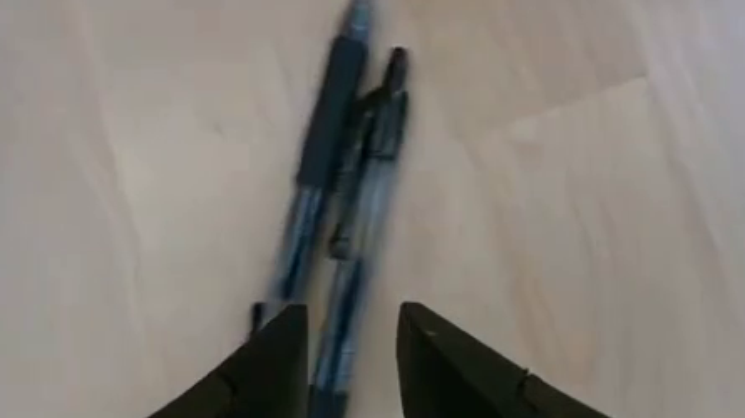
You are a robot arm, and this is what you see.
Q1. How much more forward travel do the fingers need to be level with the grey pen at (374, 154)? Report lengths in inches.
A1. about 1.7 inches

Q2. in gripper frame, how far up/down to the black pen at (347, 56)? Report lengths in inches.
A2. up 2.0 inches

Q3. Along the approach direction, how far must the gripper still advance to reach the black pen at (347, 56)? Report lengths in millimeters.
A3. about 53 millimeters

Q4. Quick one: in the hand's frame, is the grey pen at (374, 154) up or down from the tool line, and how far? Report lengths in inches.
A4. up 1.1 inches

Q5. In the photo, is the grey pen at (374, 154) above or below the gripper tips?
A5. above

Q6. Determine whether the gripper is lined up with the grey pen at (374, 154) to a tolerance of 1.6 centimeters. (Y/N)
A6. N

